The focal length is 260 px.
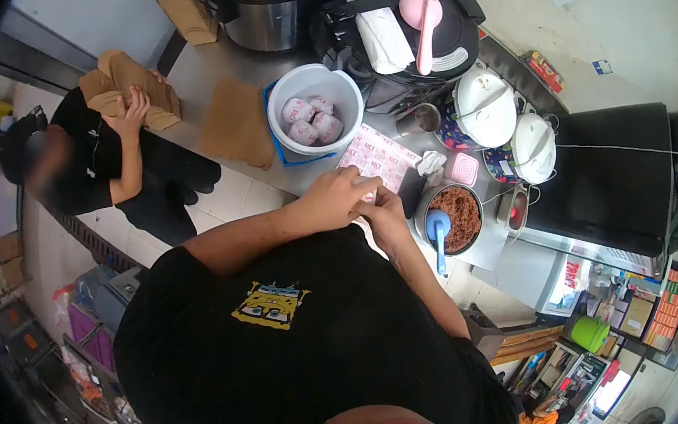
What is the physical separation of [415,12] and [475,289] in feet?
6.91

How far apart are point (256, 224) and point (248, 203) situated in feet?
3.81

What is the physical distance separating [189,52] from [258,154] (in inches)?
18.44

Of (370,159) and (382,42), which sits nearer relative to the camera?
(382,42)

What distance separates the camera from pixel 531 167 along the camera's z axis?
0.67 metres

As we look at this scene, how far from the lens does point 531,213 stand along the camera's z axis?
0.83 meters

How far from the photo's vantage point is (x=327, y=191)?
421 millimetres

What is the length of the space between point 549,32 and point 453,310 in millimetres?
889

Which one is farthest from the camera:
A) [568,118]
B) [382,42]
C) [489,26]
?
[568,118]

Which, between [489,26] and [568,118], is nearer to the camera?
[489,26]

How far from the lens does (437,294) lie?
1.432 feet

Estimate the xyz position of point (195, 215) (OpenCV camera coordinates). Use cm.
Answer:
(-89.6, 3.7, 142.4)

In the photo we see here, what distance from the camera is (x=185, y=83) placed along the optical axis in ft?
2.14

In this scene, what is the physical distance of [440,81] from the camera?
1.783 ft

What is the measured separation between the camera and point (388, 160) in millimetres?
815

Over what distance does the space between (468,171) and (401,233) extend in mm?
512

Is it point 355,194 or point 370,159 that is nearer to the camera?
point 355,194

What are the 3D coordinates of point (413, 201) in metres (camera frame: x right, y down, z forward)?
(0.259, -0.035, 0.860)

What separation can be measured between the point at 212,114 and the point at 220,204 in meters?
0.89

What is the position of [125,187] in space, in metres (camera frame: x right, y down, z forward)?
(-0.646, -0.057, 0.567)

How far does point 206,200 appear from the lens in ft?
4.65

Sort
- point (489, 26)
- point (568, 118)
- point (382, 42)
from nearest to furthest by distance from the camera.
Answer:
1. point (382, 42)
2. point (489, 26)
3. point (568, 118)

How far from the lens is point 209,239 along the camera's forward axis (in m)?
0.38
